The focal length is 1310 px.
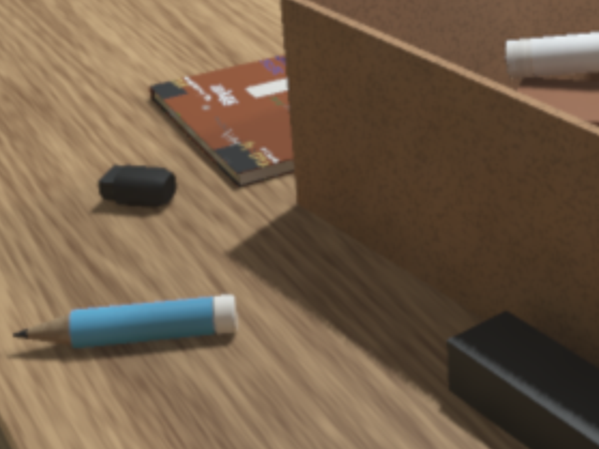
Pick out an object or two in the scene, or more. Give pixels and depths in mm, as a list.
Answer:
- battery (572,54): 688 mm
- plug (138,185): 719 mm
- block (554,400): 509 mm

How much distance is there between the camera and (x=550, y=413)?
504 millimetres

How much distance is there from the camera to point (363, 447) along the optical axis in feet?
1.77

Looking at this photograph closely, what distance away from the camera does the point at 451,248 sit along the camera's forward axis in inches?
24.00

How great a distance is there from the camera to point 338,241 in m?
0.68

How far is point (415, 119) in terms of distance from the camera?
0.60 meters
